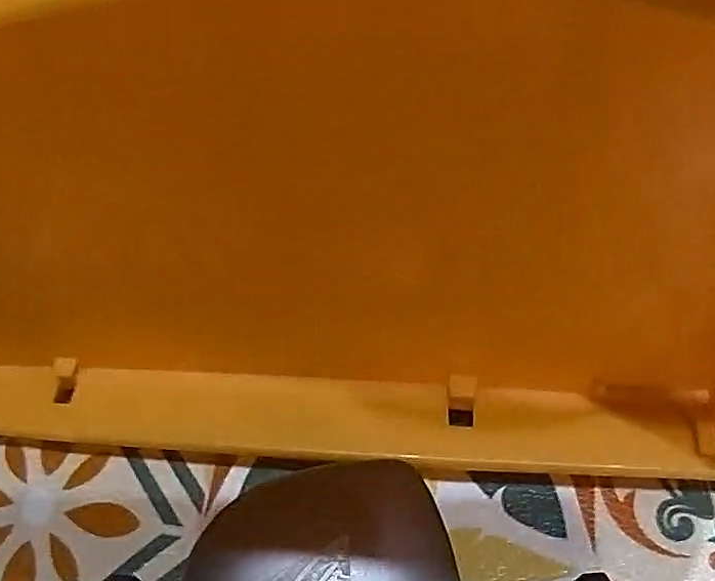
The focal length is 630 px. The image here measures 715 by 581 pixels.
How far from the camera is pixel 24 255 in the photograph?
4.24 inches

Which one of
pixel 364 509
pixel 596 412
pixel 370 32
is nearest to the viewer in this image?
pixel 370 32

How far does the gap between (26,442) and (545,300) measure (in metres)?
0.136

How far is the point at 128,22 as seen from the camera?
0.060 meters

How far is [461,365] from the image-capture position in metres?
0.131

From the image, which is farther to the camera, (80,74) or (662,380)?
(662,380)

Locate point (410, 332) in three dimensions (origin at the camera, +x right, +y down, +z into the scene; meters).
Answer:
(0.010, 0.008, 0.122)

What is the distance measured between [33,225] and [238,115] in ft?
0.157

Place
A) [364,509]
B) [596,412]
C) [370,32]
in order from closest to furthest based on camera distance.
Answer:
1. [370,32]
2. [364,509]
3. [596,412]

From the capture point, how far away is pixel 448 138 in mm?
77

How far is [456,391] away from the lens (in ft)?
0.438

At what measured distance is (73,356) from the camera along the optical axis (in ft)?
0.467

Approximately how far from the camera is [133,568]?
0.426 feet

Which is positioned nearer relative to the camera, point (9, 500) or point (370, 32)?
point (370, 32)

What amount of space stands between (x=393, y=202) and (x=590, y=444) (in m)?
0.075

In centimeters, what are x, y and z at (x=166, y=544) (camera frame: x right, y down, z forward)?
(-4.5, 5.8, 13.4)

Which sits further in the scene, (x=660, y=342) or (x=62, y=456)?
(x=62, y=456)

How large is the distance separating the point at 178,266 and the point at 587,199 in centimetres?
6.9

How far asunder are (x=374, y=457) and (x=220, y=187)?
69mm

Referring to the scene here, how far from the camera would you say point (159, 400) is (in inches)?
5.50

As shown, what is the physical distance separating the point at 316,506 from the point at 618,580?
0.239 feet

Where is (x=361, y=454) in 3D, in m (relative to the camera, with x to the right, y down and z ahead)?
(0.001, 0.034, 0.130)

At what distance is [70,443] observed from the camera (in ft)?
0.453
